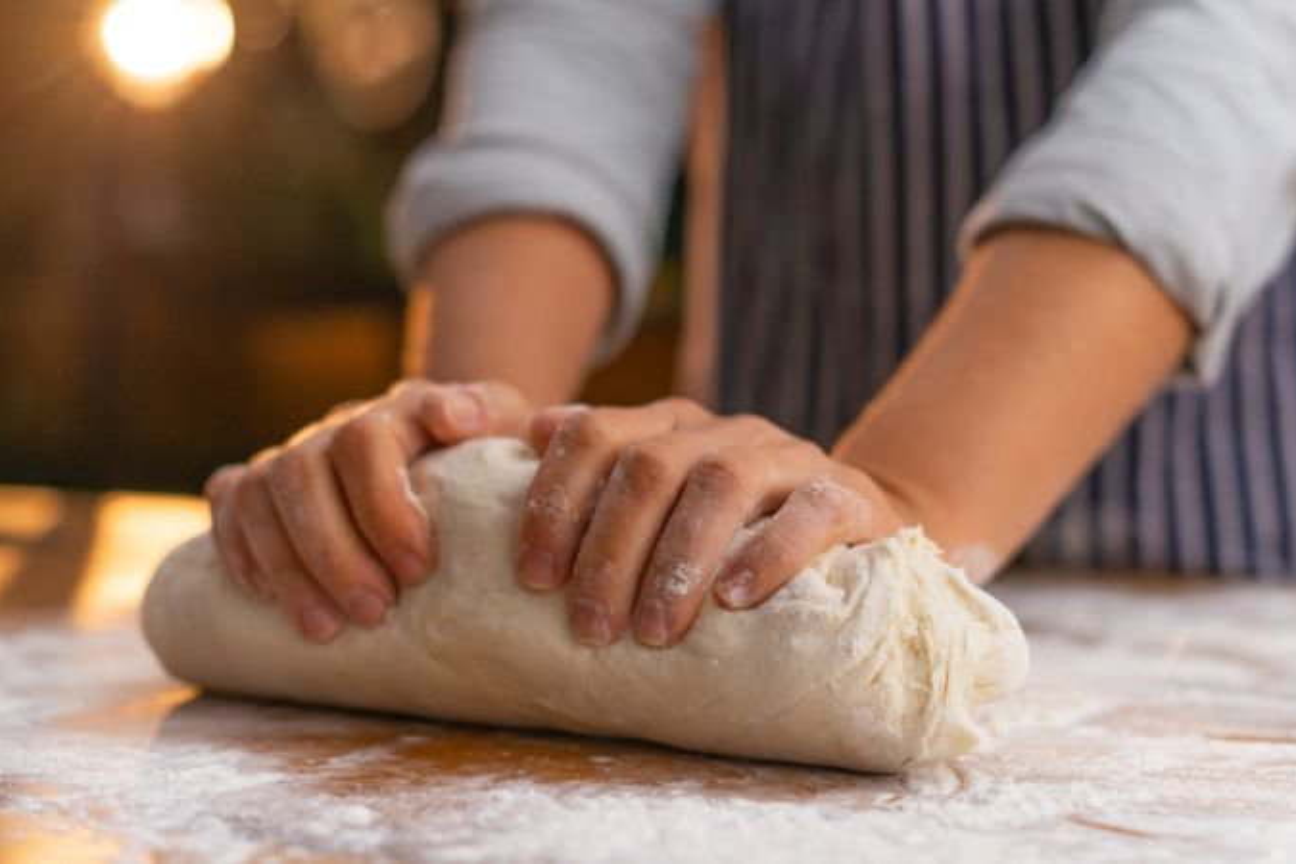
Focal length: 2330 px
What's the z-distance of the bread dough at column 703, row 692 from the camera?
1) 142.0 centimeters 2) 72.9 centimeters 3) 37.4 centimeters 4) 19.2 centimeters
2
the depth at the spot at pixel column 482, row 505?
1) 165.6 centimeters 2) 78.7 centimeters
2
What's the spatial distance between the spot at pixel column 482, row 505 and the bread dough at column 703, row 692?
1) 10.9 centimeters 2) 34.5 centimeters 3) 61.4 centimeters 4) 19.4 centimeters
1
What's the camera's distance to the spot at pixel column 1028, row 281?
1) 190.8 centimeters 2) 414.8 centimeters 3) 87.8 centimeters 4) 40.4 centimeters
3
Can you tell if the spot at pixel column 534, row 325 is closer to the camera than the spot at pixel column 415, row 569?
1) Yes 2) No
2
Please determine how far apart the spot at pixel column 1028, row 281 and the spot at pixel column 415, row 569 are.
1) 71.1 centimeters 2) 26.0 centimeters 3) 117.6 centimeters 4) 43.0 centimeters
2
